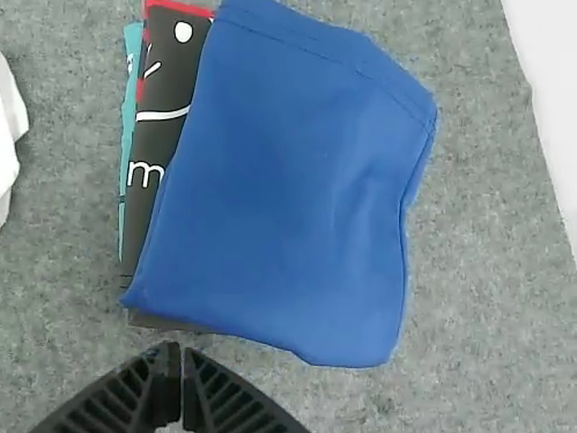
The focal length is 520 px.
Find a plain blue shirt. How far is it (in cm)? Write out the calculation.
Pixel: (300, 204)
Edge pixels: (253, 340), (354, 32)
Span in the image = √((354 − 253)² + (340 − 32)²) = 324 px
Real span ≈ 16.5 cm
Depth = focal length × real span / span in the image = 520 × 16.5 / 324 = 26.5 cm
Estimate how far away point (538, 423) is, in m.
0.388
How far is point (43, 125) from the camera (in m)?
0.308
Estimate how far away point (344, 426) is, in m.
0.346
